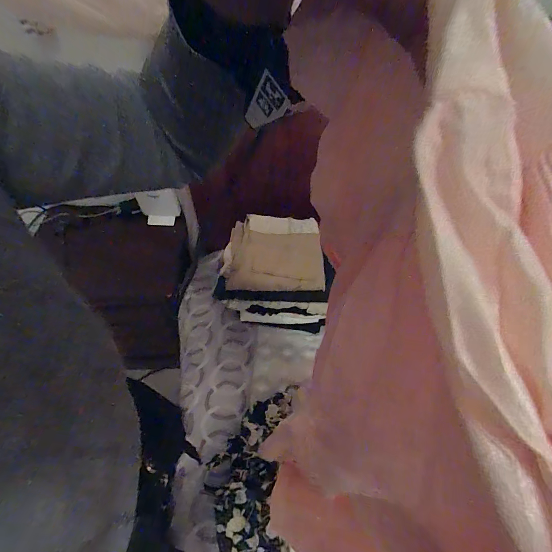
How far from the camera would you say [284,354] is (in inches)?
34.02

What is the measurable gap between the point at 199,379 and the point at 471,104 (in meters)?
0.856

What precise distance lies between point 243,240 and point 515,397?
775 millimetres

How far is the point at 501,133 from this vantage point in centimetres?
7.4

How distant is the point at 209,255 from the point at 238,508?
0.665 meters

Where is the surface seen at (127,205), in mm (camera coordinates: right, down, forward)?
(-478, -227, 1034)

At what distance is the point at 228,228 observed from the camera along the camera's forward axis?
3.297 feet

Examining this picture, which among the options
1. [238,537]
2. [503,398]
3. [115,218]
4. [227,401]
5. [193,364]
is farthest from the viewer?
[115,218]

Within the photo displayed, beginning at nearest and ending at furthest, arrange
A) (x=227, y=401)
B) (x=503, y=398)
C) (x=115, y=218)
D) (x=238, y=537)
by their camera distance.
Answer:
(x=503, y=398) → (x=238, y=537) → (x=227, y=401) → (x=115, y=218)

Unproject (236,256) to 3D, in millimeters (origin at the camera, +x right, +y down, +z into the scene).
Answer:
(-98, -49, 809)

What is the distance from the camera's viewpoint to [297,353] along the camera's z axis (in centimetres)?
86.2

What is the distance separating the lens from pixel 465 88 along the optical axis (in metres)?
0.072

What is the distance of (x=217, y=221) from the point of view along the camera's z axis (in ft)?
3.272

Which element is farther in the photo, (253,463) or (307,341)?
(307,341)

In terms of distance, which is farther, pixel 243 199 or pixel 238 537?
pixel 243 199

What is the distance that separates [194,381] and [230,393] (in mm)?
110

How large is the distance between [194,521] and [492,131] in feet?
2.680

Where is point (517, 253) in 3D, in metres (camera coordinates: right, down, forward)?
(0.053, -0.005, 0.070)

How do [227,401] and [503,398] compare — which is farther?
[227,401]

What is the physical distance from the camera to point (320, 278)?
77.8 cm

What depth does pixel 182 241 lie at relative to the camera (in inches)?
40.90

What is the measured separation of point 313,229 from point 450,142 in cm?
76.9

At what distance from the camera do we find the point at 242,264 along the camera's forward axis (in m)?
0.800
